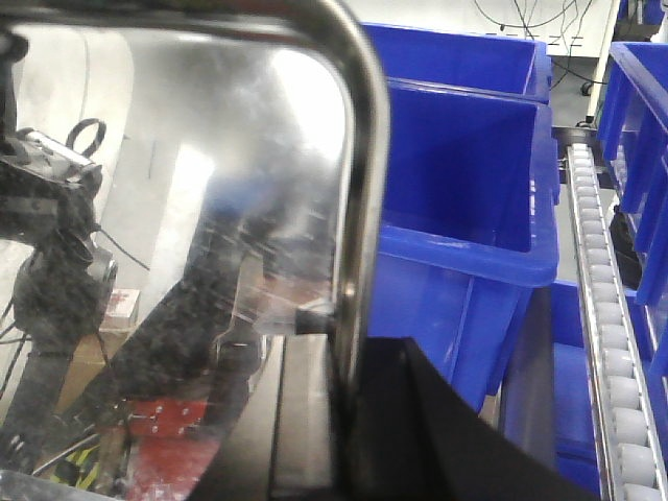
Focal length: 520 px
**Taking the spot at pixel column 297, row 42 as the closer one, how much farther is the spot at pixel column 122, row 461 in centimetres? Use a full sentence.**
From the viewpoint, the spot at pixel column 122, row 461 is farther than the spot at pixel column 297, row 42 by approximately 4.8 cm.

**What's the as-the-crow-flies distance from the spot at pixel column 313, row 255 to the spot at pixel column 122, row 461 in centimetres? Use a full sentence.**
The distance of the spot at pixel column 313, row 255 from the spot at pixel column 122, row 461 is about 10.8 cm.

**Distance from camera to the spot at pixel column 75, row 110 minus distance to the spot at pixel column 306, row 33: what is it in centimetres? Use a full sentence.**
Compared with the spot at pixel column 306, row 33, the spot at pixel column 75, row 110 is farther from the lens by 3.6 cm.

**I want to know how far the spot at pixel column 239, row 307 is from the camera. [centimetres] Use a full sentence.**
The spot at pixel column 239, row 307 appears at a camera distance of 14.4 cm.

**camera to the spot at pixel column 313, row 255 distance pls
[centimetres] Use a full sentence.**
Seen from the camera, the spot at pixel column 313, row 255 lies at a depth of 13.3 cm.

